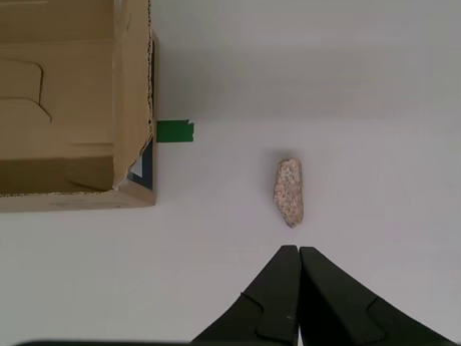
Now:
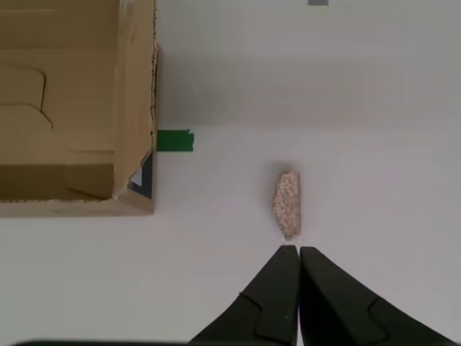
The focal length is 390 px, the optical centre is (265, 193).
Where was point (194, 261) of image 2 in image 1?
[197, 251]
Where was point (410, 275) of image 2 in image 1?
[413, 260]
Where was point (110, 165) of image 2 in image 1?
[110, 157]
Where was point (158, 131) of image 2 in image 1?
[158, 122]
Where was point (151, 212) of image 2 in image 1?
[153, 203]
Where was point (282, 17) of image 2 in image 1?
[279, 3]
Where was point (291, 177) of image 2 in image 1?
[291, 164]
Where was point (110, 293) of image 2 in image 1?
[114, 285]
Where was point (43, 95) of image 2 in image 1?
[41, 89]
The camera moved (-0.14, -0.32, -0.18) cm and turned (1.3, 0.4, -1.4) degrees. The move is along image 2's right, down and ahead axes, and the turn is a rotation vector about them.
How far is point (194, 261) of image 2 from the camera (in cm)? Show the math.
In image 1: (197, 251)
Lens distortion: small
With the camera's turn undone = (197, 251) rotated by (-1.3, -0.4, 1.4) degrees = (192, 258)
Parallax in y = 258 - 261 = -3 px, too small to triangulate
Depth ≈ 41.3 cm
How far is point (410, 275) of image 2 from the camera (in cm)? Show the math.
In image 1: (413, 260)
Lens distortion: small
With the camera's turn undone = (413, 260) rotated by (-1.3, -0.4, 1.4) degrees = (409, 273)
Parallax in y = 273 - 275 = -2 px, too small to triangulate
Depth ≈ 40.6 cm
